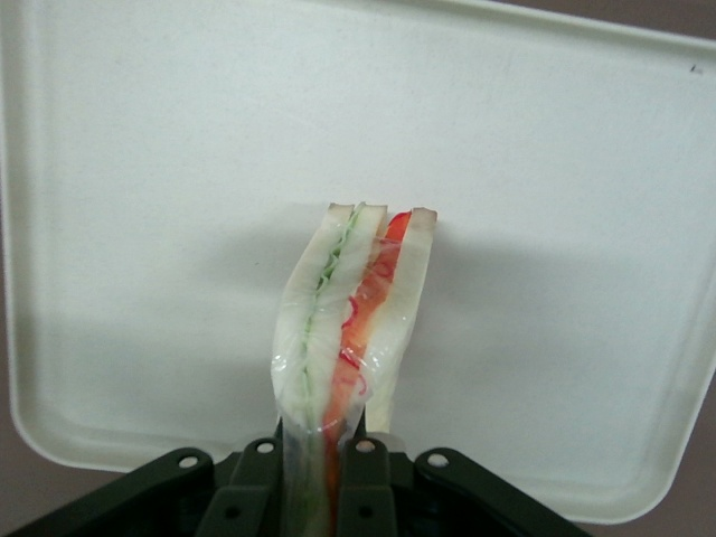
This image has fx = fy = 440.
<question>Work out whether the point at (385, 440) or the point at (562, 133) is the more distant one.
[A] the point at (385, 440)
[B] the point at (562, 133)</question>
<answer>[B] the point at (562, 133)</answer>
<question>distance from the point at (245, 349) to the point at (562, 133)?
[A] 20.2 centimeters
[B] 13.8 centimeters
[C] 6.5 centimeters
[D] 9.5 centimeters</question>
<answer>[A] 20.2 centimeters</answer>
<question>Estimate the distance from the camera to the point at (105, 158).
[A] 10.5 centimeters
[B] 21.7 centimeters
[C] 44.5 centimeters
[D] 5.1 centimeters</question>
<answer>[B] 21.7 centimeters</answer>
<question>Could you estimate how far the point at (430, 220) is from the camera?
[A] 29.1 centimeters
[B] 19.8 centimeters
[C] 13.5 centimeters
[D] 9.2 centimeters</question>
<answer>[B] 19.8 centimeters</answer>
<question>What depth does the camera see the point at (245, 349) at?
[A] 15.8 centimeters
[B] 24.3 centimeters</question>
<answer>[B] 24.3 centimeters</answer>
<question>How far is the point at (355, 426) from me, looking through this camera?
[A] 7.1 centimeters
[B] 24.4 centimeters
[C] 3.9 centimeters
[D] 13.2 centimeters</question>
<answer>[D] 13.2 centimeters</answer>
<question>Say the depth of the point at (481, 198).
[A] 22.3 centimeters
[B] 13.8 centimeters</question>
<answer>[A] 22.3 centimeters</answer>
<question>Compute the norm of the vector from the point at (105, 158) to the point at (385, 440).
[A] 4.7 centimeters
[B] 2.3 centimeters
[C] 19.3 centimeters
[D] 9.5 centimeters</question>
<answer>[C] 19.3 centimeters</answer>
